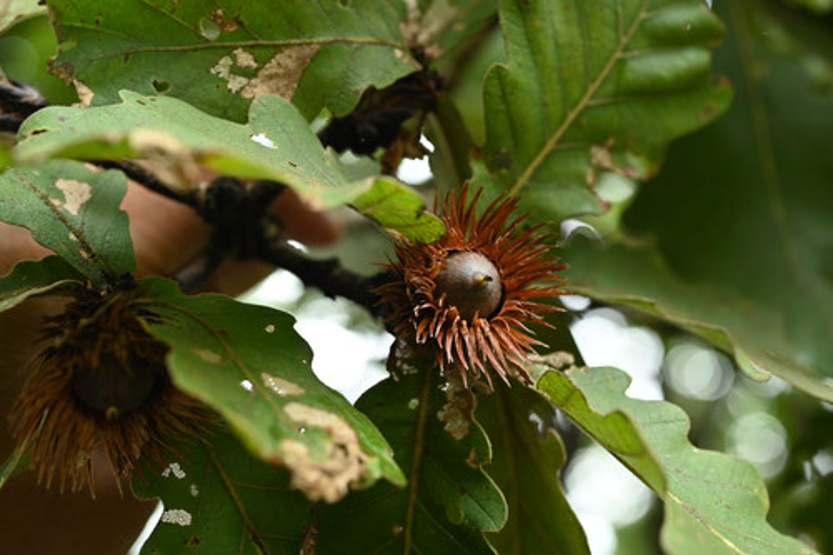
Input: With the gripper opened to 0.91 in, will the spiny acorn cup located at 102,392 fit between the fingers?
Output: no
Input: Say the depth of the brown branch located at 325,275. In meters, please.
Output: 0.344 m
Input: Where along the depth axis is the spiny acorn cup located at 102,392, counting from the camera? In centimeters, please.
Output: 28.1 cm
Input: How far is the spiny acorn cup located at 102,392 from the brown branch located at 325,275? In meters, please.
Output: 0.081 m
